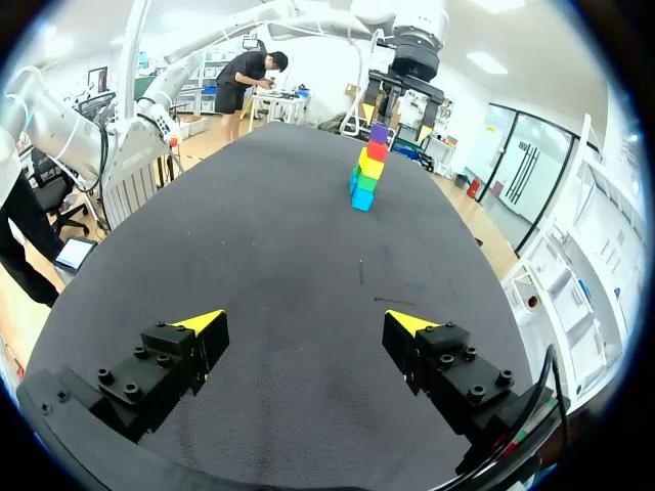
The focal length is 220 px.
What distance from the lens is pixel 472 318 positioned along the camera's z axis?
237 millimetres

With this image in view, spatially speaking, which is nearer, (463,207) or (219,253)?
(219,253)

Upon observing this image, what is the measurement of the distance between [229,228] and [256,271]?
0.263 ft

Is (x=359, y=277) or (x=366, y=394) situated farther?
(x=359, y=277)

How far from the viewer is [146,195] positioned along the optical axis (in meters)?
0.541

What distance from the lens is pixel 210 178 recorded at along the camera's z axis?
1.177ft

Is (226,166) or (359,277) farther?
(226,166)

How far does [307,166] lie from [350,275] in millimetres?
315

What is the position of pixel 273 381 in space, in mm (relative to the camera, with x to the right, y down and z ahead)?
(-33, 116, 147)

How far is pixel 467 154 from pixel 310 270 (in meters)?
5.109

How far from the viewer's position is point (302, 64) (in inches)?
129.89

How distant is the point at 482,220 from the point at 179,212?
3.857 m

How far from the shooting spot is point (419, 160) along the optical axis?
3696 millimetres

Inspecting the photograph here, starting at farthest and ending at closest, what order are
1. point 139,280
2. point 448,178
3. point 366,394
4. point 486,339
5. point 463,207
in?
point 448,178 > point 463,207 > point 486,339 > point 139,280 > point 366,394

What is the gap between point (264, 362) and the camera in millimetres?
157

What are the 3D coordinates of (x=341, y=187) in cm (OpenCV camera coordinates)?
(5.5, -10.5, 43.4)

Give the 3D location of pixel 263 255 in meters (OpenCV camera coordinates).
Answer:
(-0.060, 0.019, 0.250)

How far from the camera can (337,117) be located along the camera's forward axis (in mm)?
3699

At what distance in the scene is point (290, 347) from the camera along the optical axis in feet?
0.572

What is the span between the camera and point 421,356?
62mm

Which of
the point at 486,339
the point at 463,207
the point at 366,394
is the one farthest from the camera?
the point at 463,207

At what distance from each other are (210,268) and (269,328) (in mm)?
94

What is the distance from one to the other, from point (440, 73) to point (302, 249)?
4893mm
